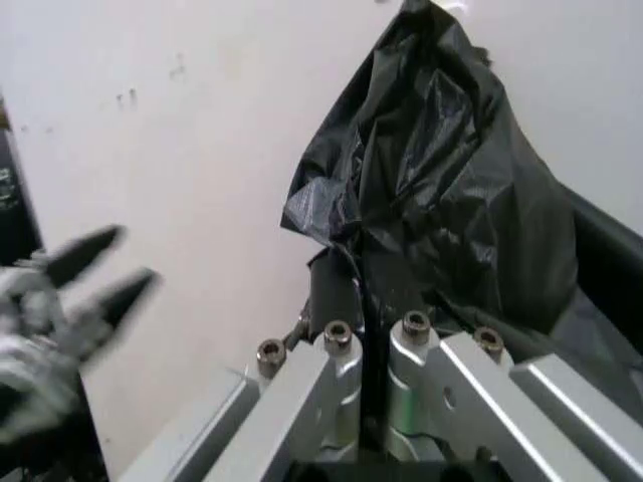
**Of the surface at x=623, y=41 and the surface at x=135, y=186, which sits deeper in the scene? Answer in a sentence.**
Of the surface at x=623, y=41 and the surface at x=135, y=186, the more remote from the camera is the surface at x=135, y=186.

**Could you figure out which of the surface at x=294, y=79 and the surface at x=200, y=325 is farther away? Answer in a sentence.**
Comparing how far the surface at x=294, y=79 and the surface at x=200, y=325 are from the camera, the farther is the surface at x=200, y=325.

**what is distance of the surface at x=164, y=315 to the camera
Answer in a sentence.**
The surface at x=164, y=315 appears at a camera distance of 21.7 inches.

